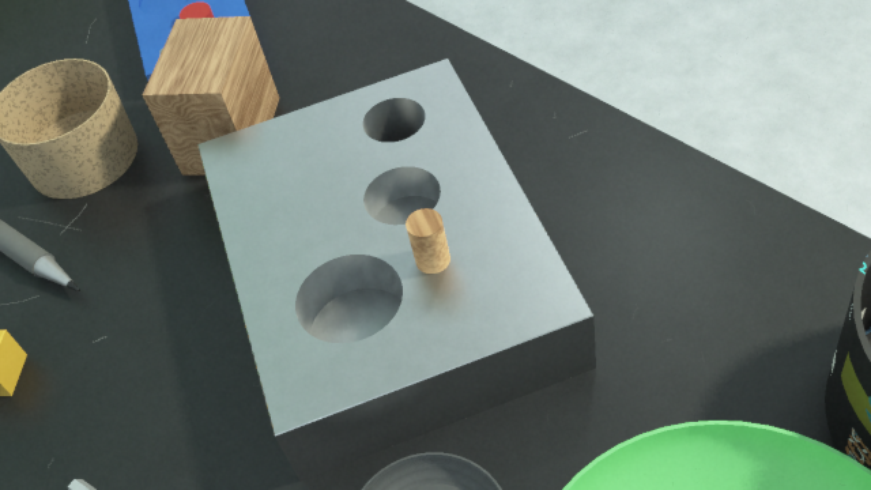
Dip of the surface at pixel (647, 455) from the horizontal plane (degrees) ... 58°
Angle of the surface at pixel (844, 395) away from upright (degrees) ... 0°
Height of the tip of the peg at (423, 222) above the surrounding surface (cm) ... 3 centimetres
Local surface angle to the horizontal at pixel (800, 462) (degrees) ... 56°
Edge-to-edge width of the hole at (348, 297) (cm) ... 5 centimetres
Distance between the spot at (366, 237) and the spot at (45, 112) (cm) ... 27 centimetres
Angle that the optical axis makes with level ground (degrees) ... 50°
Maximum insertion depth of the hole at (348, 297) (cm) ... 3 centimetres
